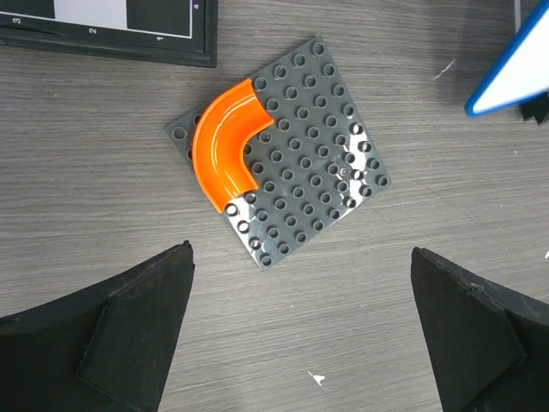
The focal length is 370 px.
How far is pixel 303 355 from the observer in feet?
1.077

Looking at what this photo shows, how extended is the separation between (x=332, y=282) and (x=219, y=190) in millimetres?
134

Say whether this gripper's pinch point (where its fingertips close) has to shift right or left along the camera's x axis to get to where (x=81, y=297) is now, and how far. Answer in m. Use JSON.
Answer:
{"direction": "left", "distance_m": 0.058}

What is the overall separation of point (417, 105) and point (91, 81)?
0.239 meters

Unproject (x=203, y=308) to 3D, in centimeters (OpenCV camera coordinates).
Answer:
(-5.5, 8.0, 29.5)

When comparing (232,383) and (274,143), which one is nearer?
(274,143)

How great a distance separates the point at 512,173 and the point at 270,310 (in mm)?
262

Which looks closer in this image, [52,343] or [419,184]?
[52,343]

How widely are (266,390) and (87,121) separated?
258 millimetres

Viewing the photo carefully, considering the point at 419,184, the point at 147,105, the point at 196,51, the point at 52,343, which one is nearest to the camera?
the point at 52,343

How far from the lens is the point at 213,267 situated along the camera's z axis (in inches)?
11.37

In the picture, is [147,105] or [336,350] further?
[336,350]

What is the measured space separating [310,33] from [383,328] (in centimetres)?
26.4

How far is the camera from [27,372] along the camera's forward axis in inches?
2.57

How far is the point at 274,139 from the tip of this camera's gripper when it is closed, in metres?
0.138

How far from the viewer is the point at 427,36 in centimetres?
28.5

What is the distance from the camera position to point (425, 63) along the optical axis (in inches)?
11.41

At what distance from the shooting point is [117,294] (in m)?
0.096

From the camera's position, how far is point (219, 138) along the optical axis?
9.41 inches

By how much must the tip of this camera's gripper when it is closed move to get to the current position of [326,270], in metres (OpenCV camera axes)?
(0.034, 0.036, 0.164)

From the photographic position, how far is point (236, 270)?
0.965 ft

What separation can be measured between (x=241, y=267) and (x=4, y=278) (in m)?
0.156

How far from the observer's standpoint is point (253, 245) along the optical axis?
0.929 ft

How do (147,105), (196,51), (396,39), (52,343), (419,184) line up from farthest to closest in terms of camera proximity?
(419,184), (396,39), (147,105), (196,51), (52,343)

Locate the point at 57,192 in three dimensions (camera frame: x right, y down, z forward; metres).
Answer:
(-0.140, -0.009, 0.252)

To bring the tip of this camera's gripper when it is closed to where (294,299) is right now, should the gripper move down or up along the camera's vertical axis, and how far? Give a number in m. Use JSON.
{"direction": "down", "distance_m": 0.061}

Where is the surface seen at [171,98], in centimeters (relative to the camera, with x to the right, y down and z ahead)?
(-6.8, -7.2, 25.4)
